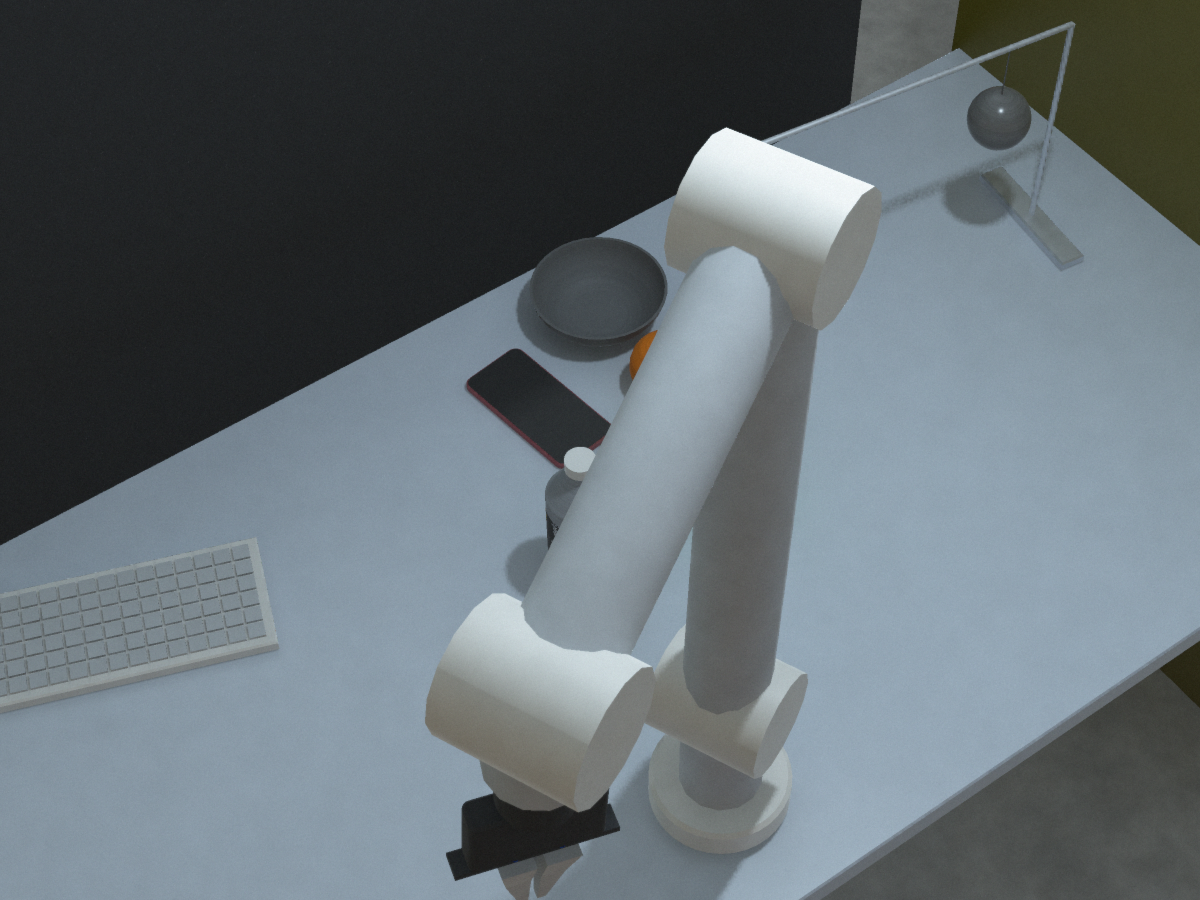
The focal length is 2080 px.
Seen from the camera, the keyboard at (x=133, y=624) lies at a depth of 201 cm.
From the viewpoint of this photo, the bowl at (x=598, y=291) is 228 cm away.
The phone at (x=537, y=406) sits 218 cm from the camera.
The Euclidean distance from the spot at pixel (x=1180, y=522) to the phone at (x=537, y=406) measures 66 cm.
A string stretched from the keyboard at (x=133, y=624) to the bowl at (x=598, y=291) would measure 63 cm.
